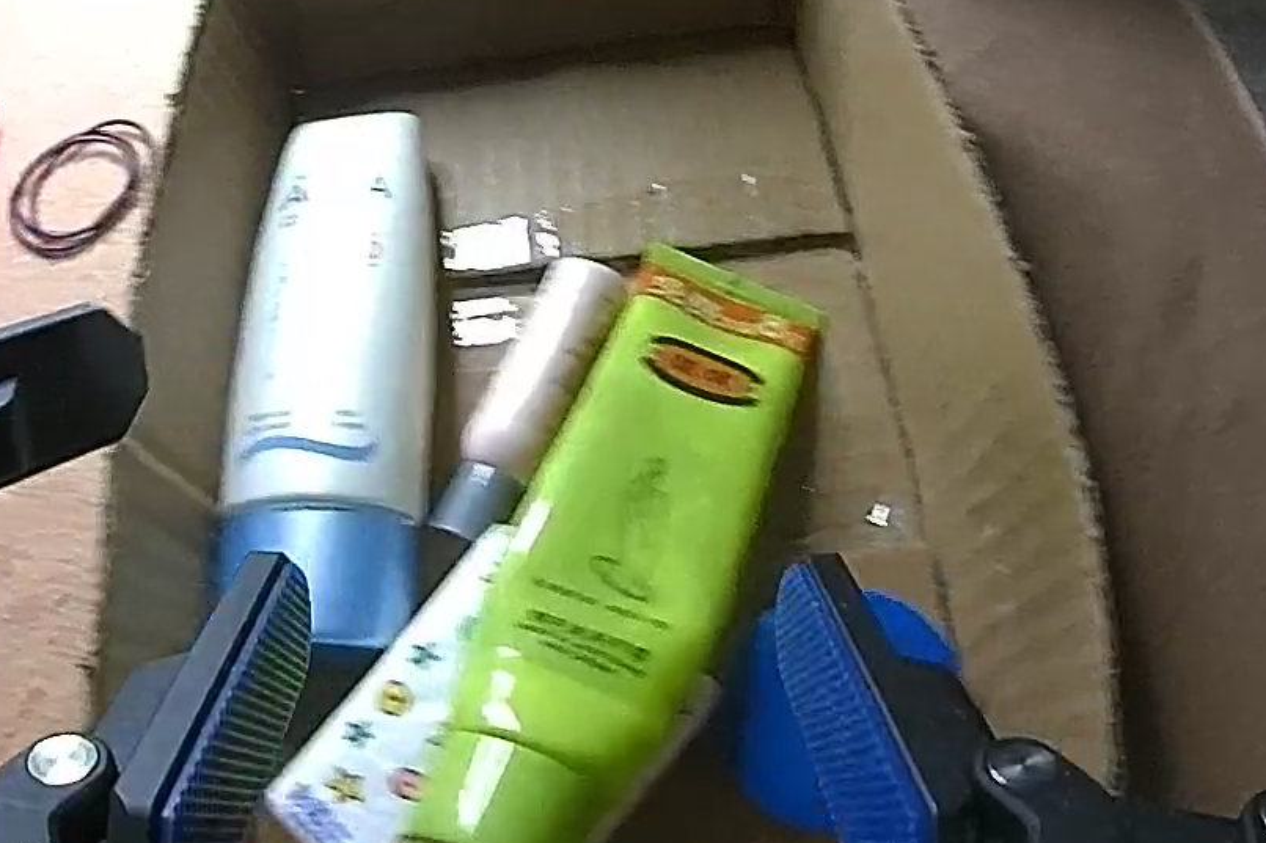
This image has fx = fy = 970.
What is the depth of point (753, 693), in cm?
17.5
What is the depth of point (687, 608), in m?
0.17
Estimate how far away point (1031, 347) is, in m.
0.16
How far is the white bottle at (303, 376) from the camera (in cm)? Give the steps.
Real size: about 4.7 cm
Endpoints: (233, 370), (433, 389)
Size in pixels = sqrt((433 - 233)^2 + (389 - 370)^2) = 201 px
Distance = focal length * real size / size in pixels = 970 * 4.7 / 201 = 22.7 cm
